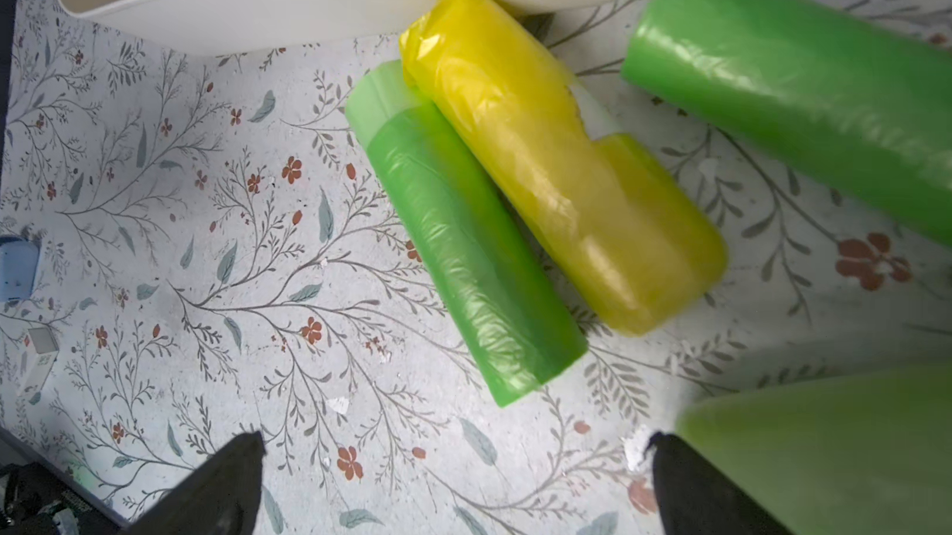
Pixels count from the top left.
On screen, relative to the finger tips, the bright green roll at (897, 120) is higher.
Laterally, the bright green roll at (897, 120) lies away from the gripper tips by 0.120 meters to the right.
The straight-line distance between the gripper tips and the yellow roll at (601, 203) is 0.085 meters.
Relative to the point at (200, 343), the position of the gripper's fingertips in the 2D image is lower.
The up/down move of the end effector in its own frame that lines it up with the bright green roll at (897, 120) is 0.065 meters up.
